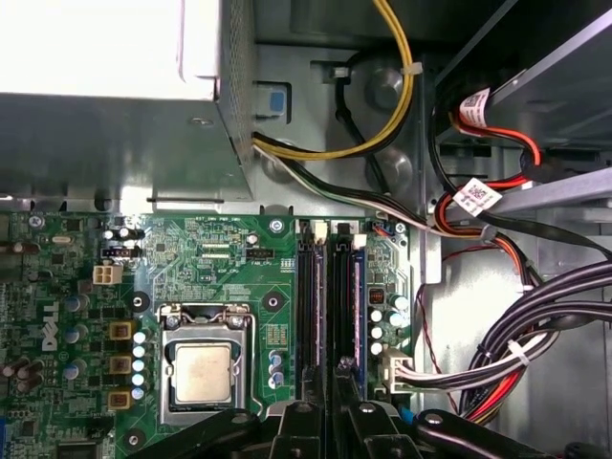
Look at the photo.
the processor socket @ <203, 367> range from camera: 205 mm
nearer to lens (point <525, 62> / point <277, 90>): Point <525, 62>
depth of point <43, 406>: 202 mm
